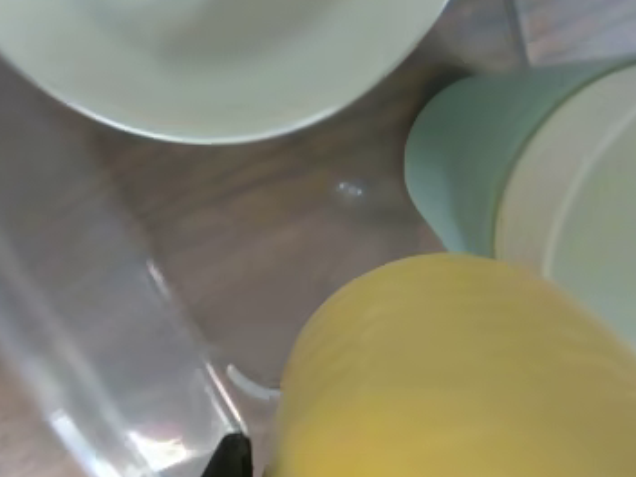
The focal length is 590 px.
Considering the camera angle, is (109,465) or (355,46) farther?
(109,465)

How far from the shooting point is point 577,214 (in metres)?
0.125

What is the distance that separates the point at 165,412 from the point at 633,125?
7.66 inches

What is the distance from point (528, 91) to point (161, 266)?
0.137 m

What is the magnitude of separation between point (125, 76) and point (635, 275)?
5.06 inches

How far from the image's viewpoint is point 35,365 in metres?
0.218

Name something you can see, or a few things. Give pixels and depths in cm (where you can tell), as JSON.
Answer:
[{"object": "yellow cup", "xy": [506, 438]}, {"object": "green cup", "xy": [476, 145], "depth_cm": 14.9}, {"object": "bowl", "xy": [197, 20], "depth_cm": 16.5}]

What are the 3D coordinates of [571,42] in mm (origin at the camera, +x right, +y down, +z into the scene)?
(91, -71, 221)

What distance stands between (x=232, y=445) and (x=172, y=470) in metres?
0.182

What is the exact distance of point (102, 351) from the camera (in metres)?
0.222

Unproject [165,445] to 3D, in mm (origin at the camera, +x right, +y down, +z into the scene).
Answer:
(-65, 88, 241)

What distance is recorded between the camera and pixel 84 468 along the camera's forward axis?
237 mm

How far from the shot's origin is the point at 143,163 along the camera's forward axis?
0.202 m

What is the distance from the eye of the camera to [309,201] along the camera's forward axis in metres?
0.220

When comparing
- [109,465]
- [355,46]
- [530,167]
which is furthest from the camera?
[109,465]

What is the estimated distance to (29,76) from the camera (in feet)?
0.403

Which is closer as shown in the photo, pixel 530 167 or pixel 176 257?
pixel 530 167

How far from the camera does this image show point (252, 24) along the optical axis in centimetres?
16.6
